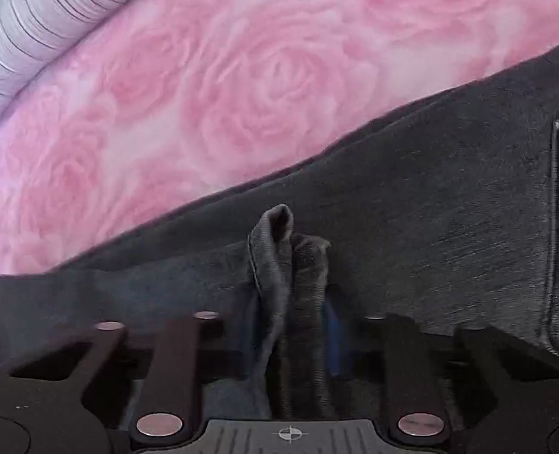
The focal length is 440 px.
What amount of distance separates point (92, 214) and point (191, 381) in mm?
235

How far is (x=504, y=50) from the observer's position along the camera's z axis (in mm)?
175

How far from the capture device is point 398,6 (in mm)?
213

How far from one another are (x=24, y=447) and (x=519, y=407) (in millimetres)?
74

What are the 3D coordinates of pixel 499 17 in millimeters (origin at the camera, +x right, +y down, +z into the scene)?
(107, -99, 181)

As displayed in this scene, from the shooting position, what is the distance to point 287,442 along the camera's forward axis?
58 mm

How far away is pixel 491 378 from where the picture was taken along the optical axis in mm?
69

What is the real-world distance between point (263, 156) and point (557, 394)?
18.5cm

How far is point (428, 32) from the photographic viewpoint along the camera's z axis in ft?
0.65

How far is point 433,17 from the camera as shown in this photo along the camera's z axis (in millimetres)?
199

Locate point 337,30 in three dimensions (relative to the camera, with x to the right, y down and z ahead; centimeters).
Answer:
(3.2, -10.7, 22.8)

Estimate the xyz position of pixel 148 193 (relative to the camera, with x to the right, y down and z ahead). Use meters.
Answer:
(-0.077, -0.019, 0.255)

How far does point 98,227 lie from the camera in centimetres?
26.8

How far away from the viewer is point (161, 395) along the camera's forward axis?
0.219 ft

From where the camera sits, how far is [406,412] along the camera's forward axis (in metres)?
0.06
